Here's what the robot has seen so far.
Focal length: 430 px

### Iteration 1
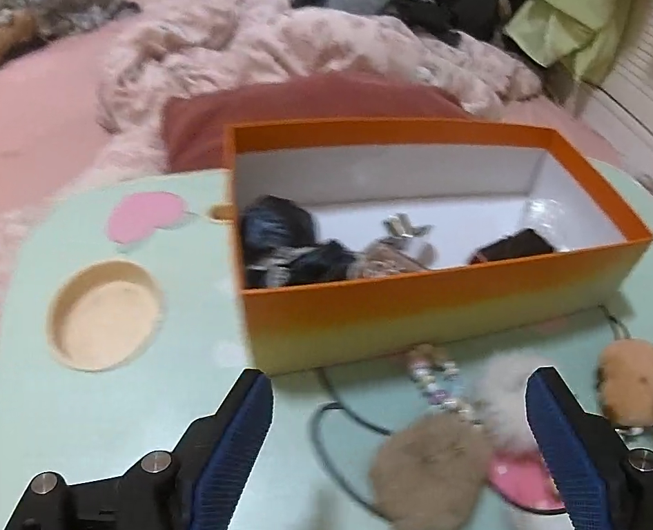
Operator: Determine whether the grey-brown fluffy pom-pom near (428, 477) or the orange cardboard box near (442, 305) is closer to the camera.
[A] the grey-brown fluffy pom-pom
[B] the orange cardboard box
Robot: A
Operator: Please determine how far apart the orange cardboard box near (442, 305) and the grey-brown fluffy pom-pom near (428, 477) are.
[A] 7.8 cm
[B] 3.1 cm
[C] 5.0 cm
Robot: A
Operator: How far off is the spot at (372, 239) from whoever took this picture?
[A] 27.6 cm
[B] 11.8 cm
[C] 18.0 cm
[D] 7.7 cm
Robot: A

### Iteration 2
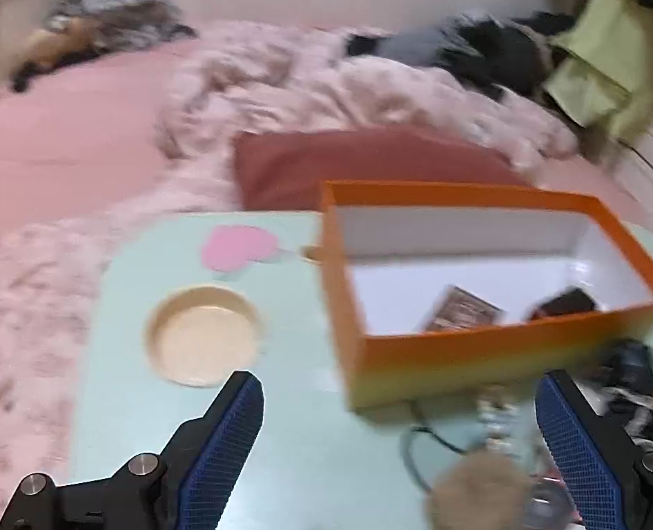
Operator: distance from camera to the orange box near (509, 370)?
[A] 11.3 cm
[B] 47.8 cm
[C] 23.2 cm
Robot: C

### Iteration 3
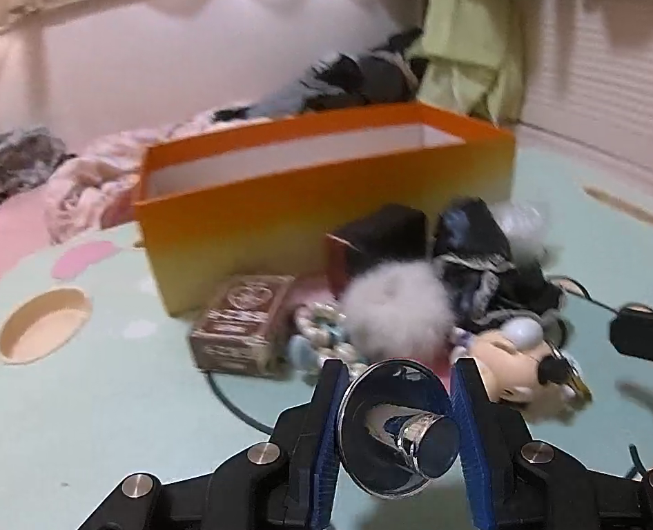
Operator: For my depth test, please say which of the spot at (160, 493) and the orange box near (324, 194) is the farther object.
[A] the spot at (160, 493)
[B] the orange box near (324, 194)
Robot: B
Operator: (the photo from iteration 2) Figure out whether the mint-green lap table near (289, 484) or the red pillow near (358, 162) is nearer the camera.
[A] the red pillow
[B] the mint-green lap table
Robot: B
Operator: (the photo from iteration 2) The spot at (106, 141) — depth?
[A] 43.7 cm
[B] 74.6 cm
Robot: B
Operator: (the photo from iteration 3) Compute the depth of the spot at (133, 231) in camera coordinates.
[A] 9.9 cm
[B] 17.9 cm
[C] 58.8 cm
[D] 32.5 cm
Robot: D
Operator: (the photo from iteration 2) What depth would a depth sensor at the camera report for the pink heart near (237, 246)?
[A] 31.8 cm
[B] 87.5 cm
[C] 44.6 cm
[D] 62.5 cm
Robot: A
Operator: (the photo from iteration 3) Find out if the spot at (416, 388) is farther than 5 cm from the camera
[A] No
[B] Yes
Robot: B
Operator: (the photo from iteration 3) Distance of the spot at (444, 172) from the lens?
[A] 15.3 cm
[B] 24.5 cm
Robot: B
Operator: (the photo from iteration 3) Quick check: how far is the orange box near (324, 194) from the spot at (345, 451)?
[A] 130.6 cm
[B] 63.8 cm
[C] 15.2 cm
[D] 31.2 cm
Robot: C
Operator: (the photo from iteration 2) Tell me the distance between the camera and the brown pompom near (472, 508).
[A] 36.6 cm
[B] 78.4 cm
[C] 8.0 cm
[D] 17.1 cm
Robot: D
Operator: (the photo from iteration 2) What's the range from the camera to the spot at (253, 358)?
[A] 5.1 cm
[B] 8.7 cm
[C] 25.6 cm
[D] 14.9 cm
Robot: C
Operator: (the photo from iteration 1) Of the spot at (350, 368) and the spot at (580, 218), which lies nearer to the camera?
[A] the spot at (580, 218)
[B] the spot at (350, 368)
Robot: B
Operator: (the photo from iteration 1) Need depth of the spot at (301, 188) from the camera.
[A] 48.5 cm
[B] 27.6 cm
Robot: B
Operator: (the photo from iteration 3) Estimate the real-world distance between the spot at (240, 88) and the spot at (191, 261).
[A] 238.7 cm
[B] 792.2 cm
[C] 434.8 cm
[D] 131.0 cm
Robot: D
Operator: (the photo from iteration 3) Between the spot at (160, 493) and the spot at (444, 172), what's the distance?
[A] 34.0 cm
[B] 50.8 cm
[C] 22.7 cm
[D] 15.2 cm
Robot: C
